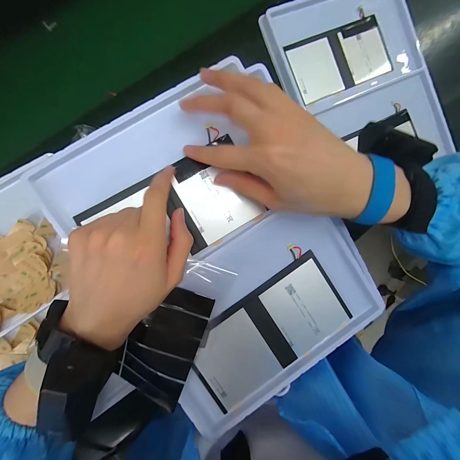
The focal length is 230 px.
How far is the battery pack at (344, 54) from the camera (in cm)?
36.5
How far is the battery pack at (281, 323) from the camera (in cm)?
24.6
